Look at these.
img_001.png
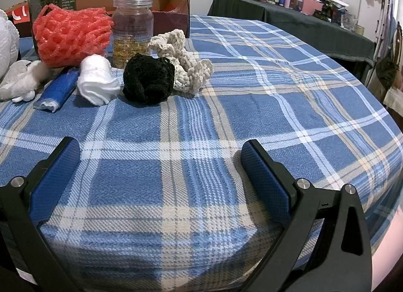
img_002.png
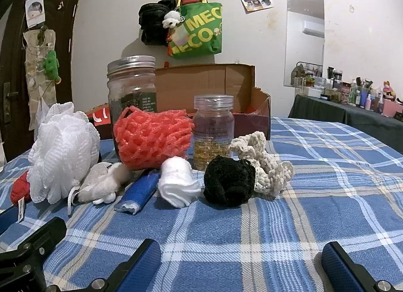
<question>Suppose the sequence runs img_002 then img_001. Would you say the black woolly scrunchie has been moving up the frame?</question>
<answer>yes</answer>
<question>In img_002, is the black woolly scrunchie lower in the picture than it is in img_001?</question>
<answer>yes</answer>
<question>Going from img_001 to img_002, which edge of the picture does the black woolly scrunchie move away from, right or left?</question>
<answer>left</answer>
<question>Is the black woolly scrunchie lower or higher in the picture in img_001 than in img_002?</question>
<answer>higher</answer>
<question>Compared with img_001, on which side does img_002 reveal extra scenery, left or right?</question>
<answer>left</answer>
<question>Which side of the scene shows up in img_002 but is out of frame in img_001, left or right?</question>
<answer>left</answer>
